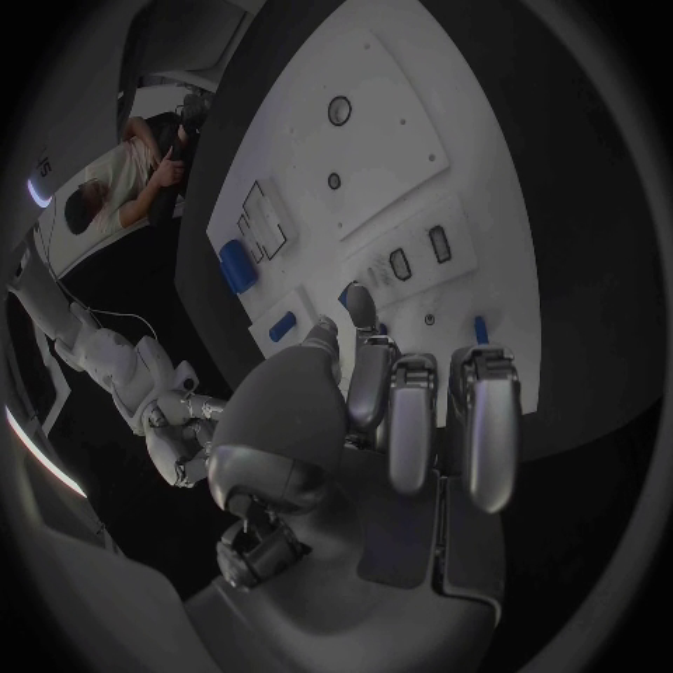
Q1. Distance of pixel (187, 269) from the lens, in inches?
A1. 15.5

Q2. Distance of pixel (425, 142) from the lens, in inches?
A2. 4.0

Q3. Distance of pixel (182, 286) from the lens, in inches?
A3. 17.7

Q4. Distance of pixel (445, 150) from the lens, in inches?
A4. 4.2

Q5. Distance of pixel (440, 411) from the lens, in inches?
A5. 8.3

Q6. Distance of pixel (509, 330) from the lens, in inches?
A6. 5.3

